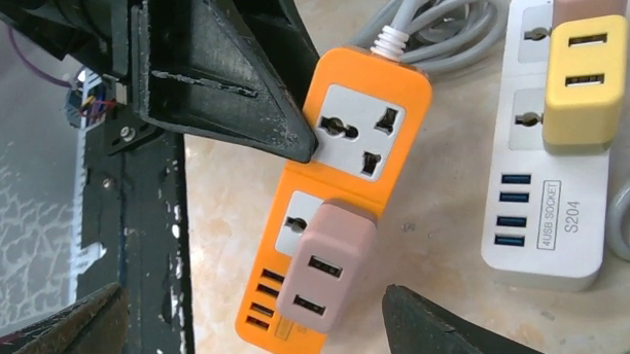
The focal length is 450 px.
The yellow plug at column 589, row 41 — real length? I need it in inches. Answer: 2.2 inches.
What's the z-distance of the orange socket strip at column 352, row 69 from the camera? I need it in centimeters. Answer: 18.1 centimeters.
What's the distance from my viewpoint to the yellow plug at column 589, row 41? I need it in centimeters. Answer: 17.5 centimeters.
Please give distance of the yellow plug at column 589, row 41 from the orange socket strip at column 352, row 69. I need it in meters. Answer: 0.094 meters.
